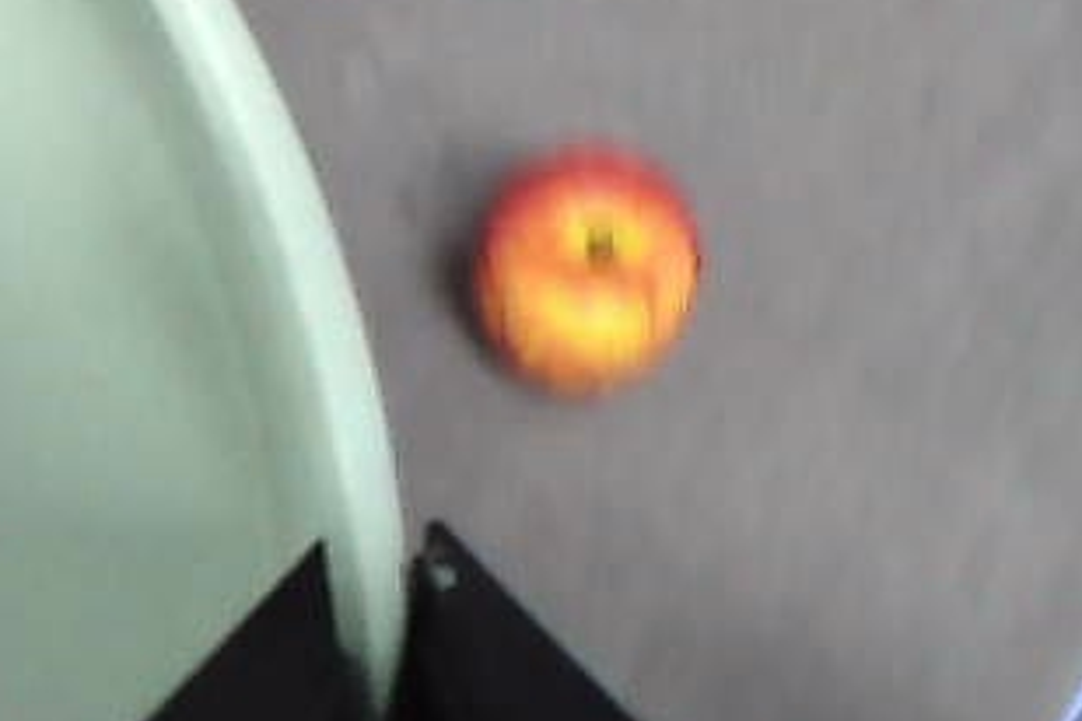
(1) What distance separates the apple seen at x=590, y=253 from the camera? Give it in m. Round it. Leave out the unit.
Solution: 0.48
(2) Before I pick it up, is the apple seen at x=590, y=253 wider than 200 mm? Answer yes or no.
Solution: No
